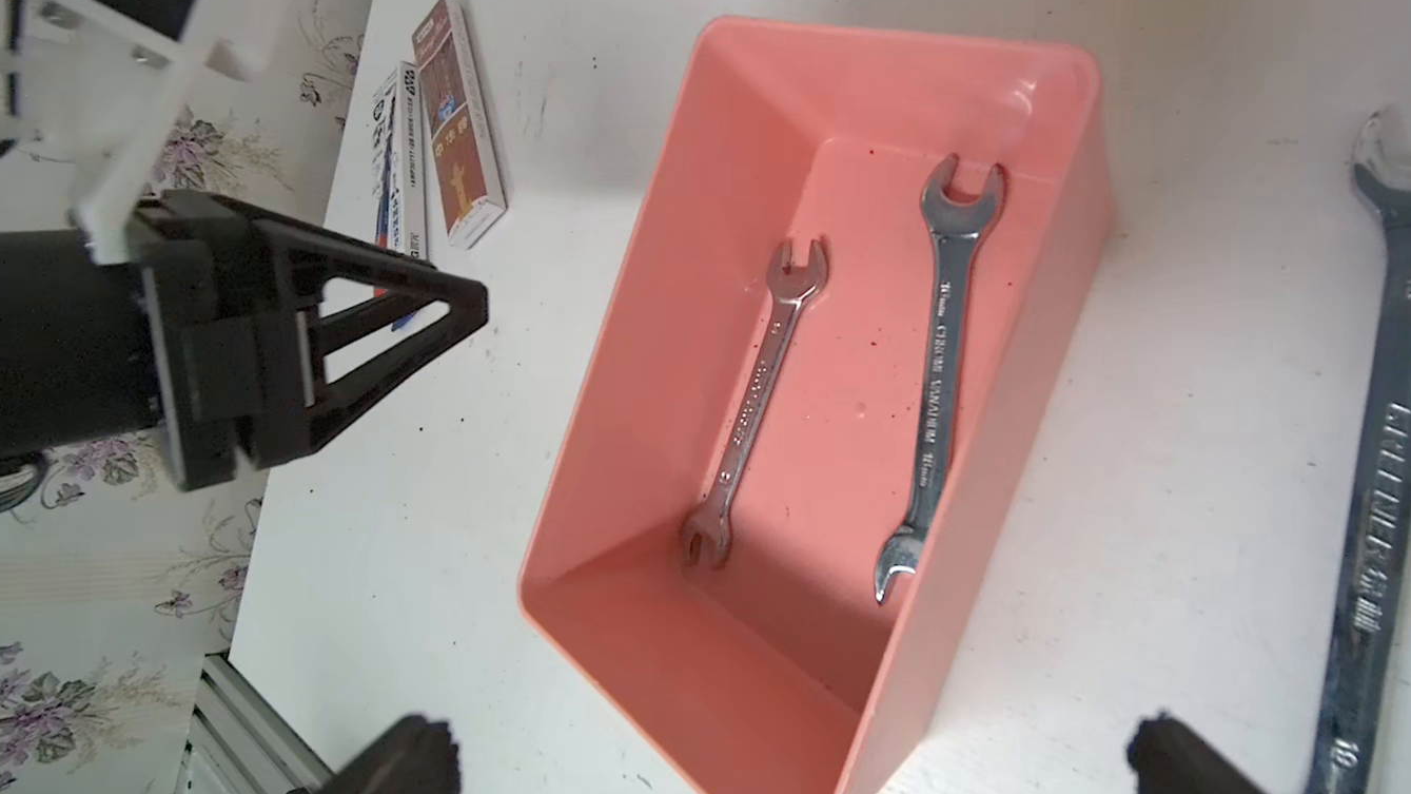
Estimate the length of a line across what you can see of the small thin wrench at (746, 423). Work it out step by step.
Physical size ≈ 13.8 cm
Endpoints: (700, 564), (799, 268)
Apparent size = √((799 - 700)² + (564 - 268)²) = 312 px
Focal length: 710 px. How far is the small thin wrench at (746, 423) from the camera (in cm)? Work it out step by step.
Depth = focal length × physical size / apparent size = 710 × 13.8 / 312 = 31.4 cm
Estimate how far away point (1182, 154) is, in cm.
25.0
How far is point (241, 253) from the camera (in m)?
0.199
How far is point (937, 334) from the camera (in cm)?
28.6
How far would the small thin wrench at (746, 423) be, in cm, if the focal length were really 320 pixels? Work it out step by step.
Depth = focal length × physical size / apparent size = 320 × 13.8 / 312 = 14.2 cm
